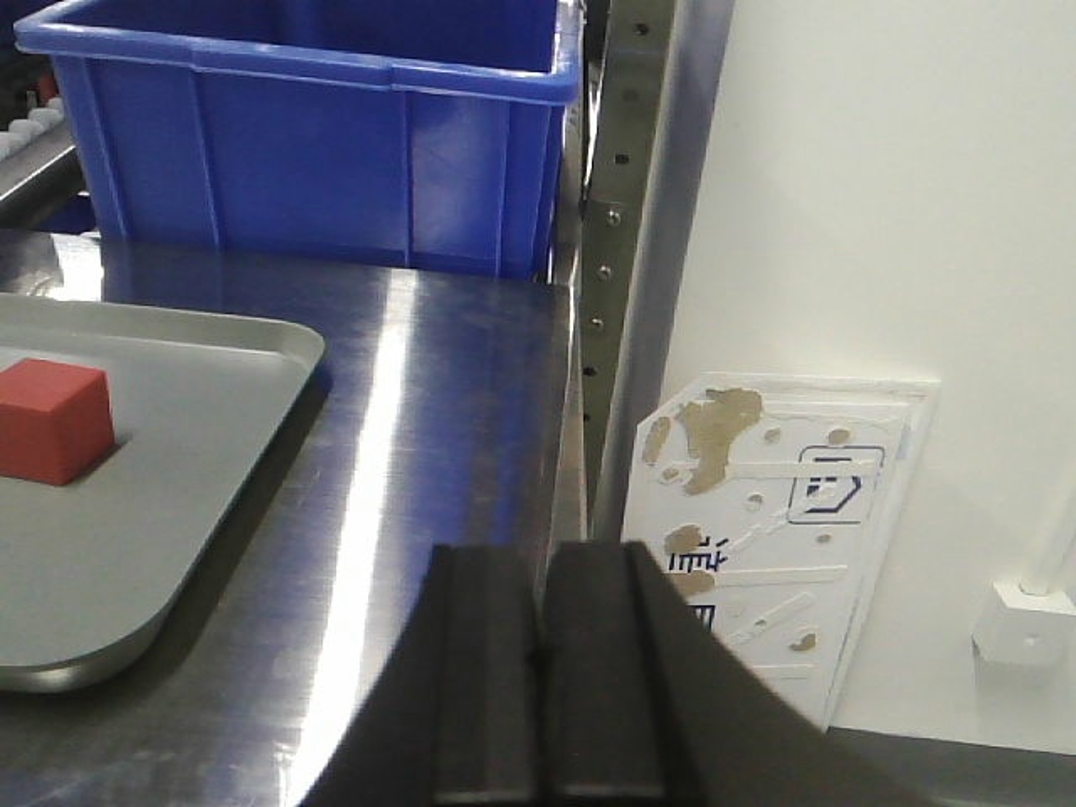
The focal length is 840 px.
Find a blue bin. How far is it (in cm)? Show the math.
Pixel: (363, 130)
Edge pixels: (76, 138), (560, 138)
Size in pixels = 560 - 76 = 484 px
Real size ≈ 32.1 cm
Depth = focal length × real size / size in pixels = 840 × 32.1 / 484 = 55.7 cm
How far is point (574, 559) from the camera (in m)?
0.113
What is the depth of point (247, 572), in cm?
30.3
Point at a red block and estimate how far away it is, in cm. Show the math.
Pixel: (58, 432)
Edge pixels: (57, 362), (57, 485)
Size in pixels = 485 - 362 = 123 px
Real size ≈ 4.9 cm
Depth = focal length × real size / size in pixels = 840 × 4.9 / 123 = 33.5 cm
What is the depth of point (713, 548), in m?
0.942
